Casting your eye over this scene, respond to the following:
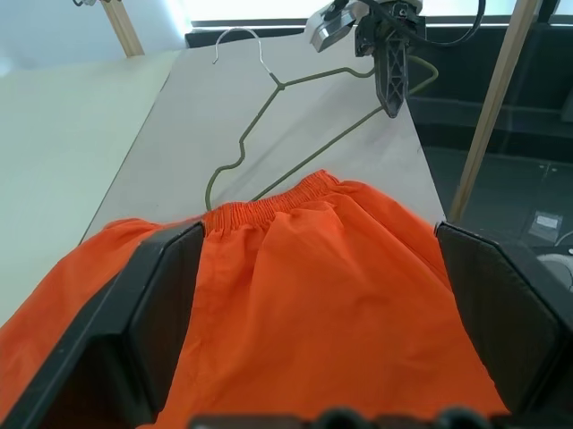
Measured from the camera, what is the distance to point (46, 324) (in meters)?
0.264

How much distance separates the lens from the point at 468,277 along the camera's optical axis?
0.284ft

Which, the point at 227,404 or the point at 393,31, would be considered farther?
the point at 393,31

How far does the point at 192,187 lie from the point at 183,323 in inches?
14.63

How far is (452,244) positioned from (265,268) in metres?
0.214

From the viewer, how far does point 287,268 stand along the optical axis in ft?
0.965

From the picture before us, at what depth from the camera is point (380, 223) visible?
12.22 inches

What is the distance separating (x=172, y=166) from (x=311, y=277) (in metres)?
0.283

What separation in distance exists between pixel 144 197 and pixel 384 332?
12.96 inches

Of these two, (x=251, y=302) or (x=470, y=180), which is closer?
(x=251, y=302)

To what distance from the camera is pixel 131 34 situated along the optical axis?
76.2 cm

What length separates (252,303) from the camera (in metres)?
0.279

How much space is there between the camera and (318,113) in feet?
1.641

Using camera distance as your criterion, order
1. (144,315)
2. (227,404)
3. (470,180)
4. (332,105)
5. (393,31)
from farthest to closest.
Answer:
(470,180), (332,105), (393,31), (227,404), (144,315)

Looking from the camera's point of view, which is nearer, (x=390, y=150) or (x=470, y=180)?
(x=390, y=150)

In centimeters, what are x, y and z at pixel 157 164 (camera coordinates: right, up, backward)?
(-18.0, 6.9, -49.0)

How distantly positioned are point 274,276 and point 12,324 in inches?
7.96

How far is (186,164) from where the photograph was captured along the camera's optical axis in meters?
0.475

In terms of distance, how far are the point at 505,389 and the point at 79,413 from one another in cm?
8.2

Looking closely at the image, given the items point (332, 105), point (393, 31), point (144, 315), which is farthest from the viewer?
point (332, 105)

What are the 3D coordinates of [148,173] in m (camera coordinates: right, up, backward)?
(-0.188, 0.054, -0.478)

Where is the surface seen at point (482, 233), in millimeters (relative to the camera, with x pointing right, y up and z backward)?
(46, -5, -83)

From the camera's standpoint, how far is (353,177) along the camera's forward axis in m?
0.405
